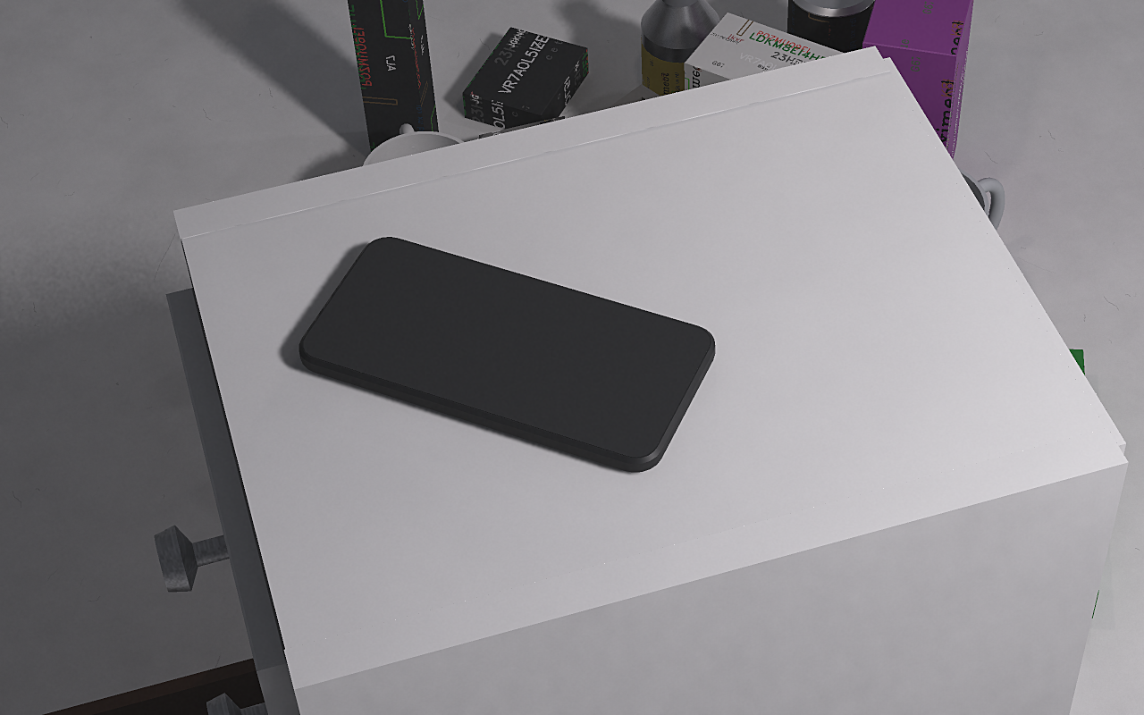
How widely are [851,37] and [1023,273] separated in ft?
0.713

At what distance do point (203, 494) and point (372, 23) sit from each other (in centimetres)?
36.8

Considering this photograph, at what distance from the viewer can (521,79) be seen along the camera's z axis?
5.626 ft

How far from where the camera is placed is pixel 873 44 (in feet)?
4.954

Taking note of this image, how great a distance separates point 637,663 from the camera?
2.674 ft

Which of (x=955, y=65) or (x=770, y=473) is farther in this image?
(x=955, y=65)

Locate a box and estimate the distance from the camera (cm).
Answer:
[525,80], 171.3 cm

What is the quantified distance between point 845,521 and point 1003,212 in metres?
0.804

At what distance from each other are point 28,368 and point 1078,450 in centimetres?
95.2

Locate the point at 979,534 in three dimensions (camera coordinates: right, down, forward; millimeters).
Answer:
(153, 66, 819)

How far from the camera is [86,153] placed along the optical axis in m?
1.721

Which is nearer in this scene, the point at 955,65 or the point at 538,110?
the point at 955,65

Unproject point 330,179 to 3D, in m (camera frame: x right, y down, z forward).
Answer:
(-0.103, -0.076, 0.934)

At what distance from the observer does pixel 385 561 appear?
31.44 inches

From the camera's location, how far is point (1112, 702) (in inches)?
53.05

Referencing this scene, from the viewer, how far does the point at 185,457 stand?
1510mm

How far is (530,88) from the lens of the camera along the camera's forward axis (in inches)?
67.22
